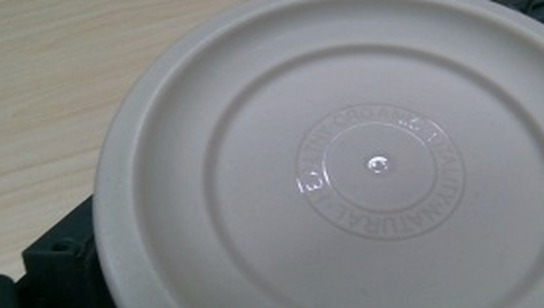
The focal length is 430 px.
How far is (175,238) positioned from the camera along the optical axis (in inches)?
2.72

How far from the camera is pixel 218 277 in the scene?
66 millimetres

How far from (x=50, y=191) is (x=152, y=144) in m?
0.20

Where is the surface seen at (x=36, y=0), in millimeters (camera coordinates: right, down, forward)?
(-197, -129, 384)

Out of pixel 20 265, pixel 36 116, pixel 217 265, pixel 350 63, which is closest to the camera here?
pixel 217 265

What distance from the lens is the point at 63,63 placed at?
1.051 feet

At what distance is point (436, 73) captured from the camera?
3.50 inches

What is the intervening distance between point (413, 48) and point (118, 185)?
65 mm

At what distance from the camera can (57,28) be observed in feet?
1.15

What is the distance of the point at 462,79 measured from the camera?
87mm

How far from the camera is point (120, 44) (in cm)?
33.0

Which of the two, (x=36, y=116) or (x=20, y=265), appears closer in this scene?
(x=20, y=265)

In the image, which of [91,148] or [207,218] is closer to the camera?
[207,218]

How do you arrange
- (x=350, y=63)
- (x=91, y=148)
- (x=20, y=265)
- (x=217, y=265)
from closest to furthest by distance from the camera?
(x=217, y=265) → (x=350, y=63) → (x=20, y=265) → (x=91, y=148)

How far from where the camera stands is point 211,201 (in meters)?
0.08

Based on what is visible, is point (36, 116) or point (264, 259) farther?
point (36, 116)

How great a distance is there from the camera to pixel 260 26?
93 millimetres

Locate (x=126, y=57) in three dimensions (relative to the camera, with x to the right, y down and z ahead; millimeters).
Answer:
(-102, -69, 318)

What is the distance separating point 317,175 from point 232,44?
0.03 m

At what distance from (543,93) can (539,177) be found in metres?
0.02

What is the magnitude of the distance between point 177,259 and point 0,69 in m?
0.32

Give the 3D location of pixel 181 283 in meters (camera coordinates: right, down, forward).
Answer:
(-0.013, 0.019, 0.063)
